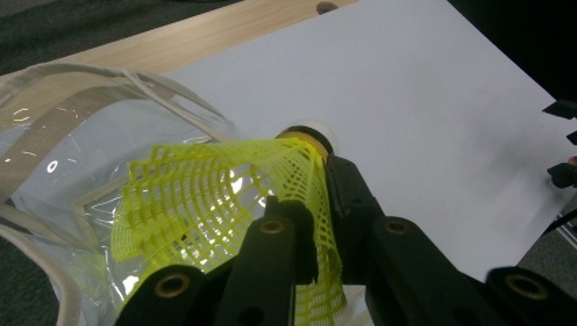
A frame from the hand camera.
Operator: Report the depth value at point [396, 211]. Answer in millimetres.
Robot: 404 millimetres.
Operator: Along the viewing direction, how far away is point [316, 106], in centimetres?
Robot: 45 centimetres.
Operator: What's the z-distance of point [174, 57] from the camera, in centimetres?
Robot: 45 centimetres.
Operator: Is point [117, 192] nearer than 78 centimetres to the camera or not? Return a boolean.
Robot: True
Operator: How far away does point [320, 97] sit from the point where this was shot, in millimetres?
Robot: 456 millimetres.
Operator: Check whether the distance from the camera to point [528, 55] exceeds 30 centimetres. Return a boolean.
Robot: True
